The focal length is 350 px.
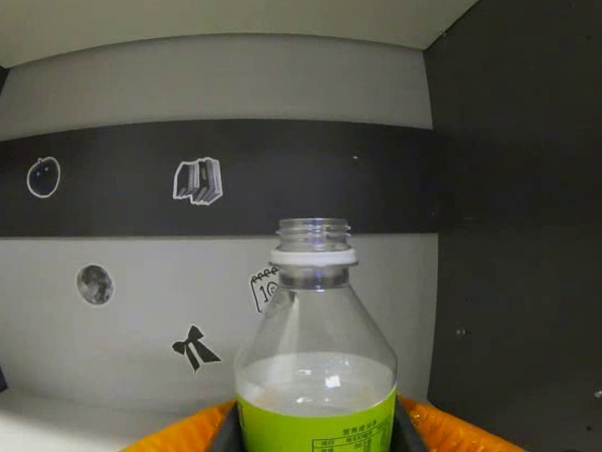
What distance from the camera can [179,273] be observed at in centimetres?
28.5

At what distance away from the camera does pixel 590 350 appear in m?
0.122

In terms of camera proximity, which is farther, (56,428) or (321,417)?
(56,428)

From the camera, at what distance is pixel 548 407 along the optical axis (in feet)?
0.464

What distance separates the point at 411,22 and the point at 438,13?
31 millimetres

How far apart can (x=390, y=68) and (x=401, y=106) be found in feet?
0.173

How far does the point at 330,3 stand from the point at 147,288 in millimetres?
334

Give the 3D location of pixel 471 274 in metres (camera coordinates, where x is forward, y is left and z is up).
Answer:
(0.253, -0.138, -0.043)

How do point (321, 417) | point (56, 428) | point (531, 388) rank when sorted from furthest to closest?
point (56, 428) → point (531, 388) → point (321, 417)

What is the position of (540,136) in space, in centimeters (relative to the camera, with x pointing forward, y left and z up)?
(17.1, -14.8, 6.5)

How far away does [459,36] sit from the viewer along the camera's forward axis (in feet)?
0.820

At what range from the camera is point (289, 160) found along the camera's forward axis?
0.301 metres

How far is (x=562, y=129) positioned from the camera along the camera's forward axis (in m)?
0.150

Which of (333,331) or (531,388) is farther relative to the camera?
(531,388)

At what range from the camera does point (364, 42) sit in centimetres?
32.3

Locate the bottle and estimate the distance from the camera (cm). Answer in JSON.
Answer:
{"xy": [318, 408], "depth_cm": 9.6}

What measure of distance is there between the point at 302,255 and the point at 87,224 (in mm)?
253

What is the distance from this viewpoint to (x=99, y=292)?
27.4 cm
